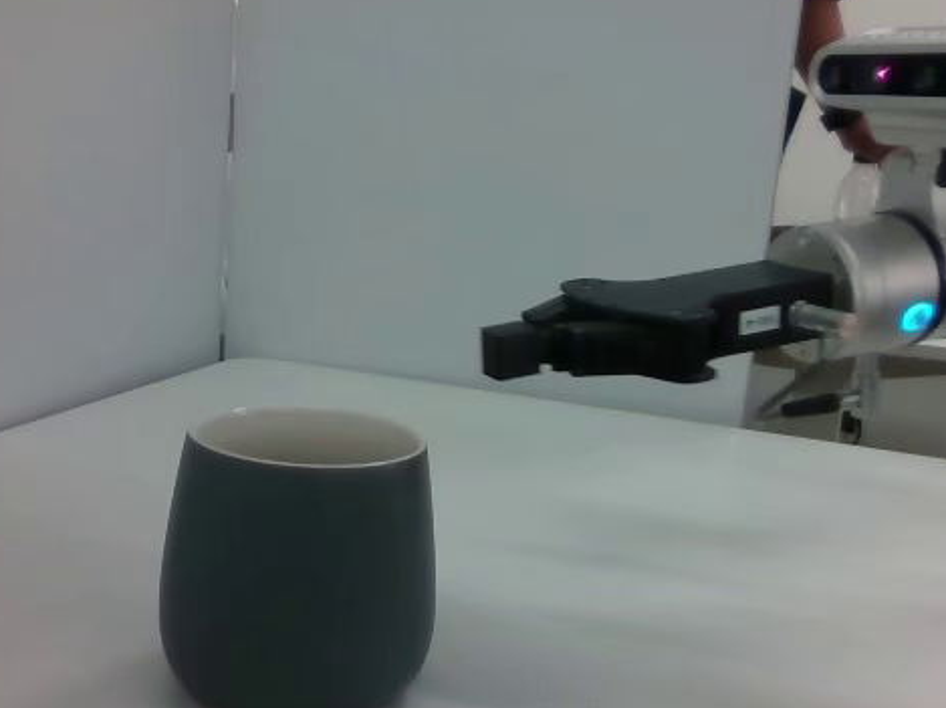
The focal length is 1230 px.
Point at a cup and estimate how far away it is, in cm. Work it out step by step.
Position in the image: (299, 563)
Opposite edges: (162, 567), (432, 567)
Size in the image = 432 - 162 = 270 px
Real size ≈ 8.9 cm
Distance from the camera = focal length × real size / size in the image = 1230 × 8.9 / 270 = 40.5 cm
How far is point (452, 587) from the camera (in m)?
0.517
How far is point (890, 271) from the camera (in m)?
0.447
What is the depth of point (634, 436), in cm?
79.1
